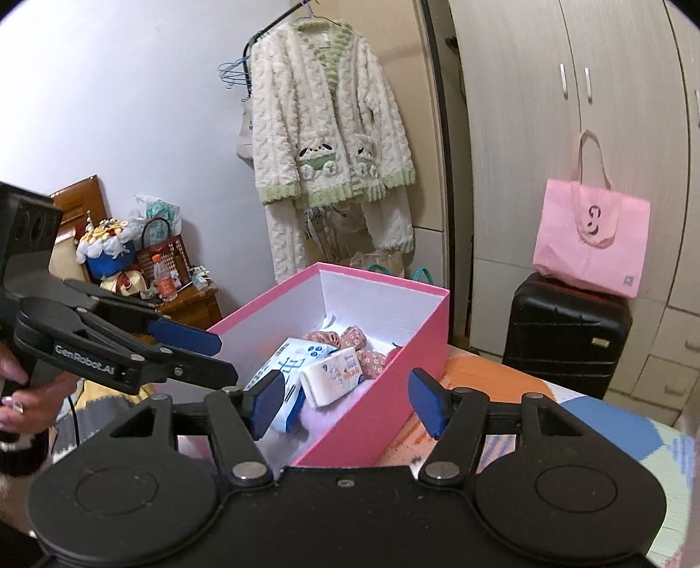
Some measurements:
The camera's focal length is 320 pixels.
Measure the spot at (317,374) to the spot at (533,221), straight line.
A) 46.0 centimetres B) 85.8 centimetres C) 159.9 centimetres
B)
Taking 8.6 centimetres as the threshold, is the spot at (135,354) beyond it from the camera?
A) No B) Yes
B)
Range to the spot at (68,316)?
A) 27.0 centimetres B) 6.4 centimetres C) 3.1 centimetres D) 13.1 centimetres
D)
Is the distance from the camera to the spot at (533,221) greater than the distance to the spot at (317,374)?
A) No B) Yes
B)
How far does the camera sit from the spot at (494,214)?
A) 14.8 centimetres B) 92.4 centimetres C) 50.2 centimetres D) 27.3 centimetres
B)
